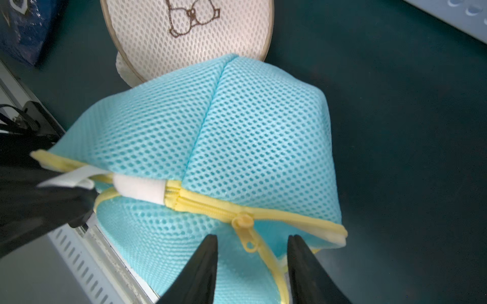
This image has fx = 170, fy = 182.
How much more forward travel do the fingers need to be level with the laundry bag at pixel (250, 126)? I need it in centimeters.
3.6 cm
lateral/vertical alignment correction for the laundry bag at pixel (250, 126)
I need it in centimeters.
0.0 cm left, then 5.2 cm up
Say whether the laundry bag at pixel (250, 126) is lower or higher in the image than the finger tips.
higher
